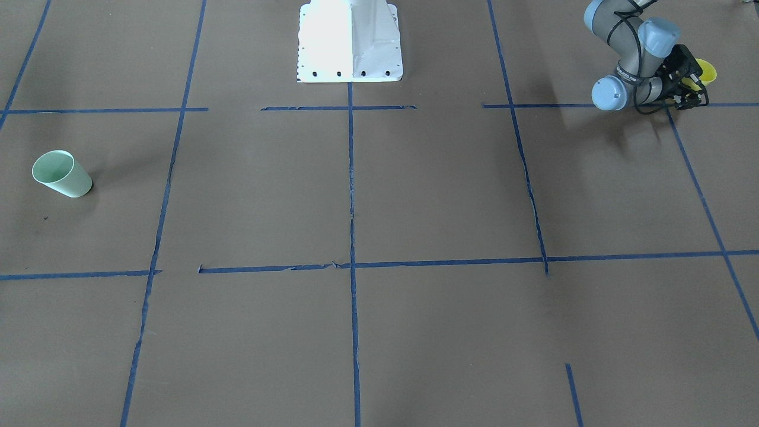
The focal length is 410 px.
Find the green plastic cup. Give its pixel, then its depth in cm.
(59, 170), 84.8 cm
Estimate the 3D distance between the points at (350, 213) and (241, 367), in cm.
36.4
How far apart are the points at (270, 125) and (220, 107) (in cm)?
13.1
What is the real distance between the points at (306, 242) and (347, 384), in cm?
28.6
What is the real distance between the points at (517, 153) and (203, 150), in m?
0.721
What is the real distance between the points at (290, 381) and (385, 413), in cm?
17.9
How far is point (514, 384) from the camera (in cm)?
75.5
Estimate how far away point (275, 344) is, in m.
0.765
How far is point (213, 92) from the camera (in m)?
0.996
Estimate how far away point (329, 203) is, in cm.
88.9
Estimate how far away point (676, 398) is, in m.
0.754
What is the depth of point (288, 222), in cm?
87.0
